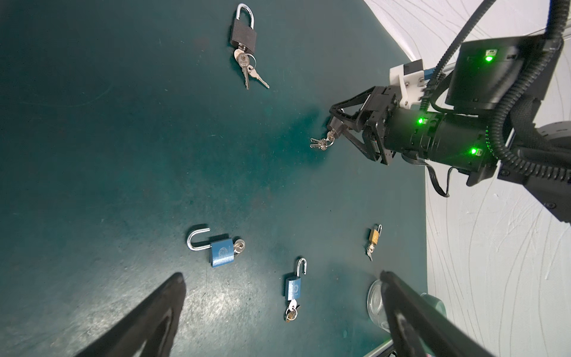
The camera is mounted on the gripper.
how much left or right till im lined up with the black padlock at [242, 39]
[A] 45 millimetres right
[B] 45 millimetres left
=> [B] 45 millimetres left
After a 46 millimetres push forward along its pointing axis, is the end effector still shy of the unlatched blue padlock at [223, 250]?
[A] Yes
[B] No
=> [A] Yes
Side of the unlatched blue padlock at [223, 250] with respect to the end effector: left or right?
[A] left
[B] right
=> [A] left
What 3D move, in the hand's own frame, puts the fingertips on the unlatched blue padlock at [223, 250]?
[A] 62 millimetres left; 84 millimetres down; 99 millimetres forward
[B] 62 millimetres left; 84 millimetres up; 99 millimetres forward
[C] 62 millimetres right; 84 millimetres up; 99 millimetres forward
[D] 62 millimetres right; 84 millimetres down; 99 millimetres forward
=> [A] 62 millimetres left; 84 millimetres down; 99 millimetres forward
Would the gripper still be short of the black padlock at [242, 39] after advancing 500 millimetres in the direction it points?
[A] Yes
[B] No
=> [B] No
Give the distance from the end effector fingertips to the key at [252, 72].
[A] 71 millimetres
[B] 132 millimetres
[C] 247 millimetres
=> [C] 247 millimetres
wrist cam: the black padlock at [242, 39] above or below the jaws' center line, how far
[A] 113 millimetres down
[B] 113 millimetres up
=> [B] 113 millimetres up
